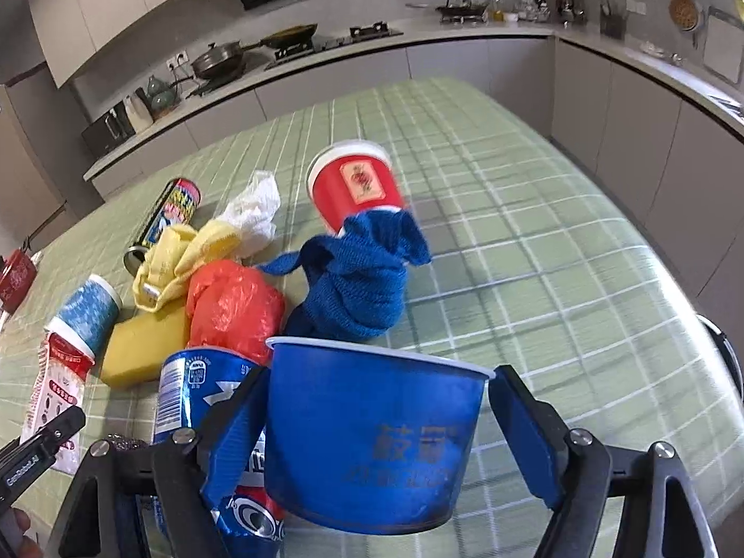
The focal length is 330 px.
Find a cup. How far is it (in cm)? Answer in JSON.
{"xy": [349, 179], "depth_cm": 20.8}
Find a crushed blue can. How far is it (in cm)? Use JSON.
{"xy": [199, 377], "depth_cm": 12.8}
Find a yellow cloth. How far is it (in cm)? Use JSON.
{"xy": [181, 251], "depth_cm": 22.9}
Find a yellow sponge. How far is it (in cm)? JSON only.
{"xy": [140, 343], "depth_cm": 20.1}
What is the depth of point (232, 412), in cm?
8.1
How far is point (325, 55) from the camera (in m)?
1.270
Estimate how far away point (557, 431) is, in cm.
7.1
